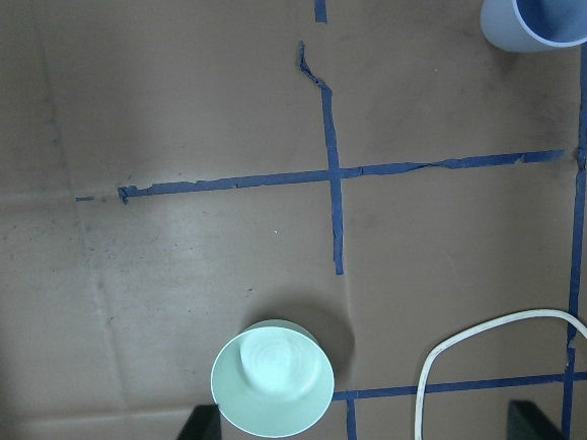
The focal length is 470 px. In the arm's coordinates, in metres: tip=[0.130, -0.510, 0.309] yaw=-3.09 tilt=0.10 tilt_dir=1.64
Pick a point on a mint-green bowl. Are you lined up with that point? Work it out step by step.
Mint-green bowl: pixel (272, 378)
Spot straight below the gripper: (338, 242)
Error right in the image ≈ -0.073 m
Error up in the image ≈ -0.146 m
Image right, in the arm's axes = (cos(yaw), sin(yaw)) = (cos(-3.09), sin(-3.09)) = (-0.999, -0.052)
Image up, in the arm's axes = (-sin(yaw), cos(yaw)) = (0.052, -0.999)
Move = error right × image right + error up × image up = -0.073 × (-0.999, -0.052) + (-0.146) × (0.052, -0.999) = (0.065, 0.150) m
New position = tip + move = (0.130, -0.510) + (0.065, 0.150) = (0.195, -0.360) m
Length of the move = √(0.065² + 0.150²) = 0.163 m
Lined up (within 0.02 m)? 0.163 ≥ 0.02, so no
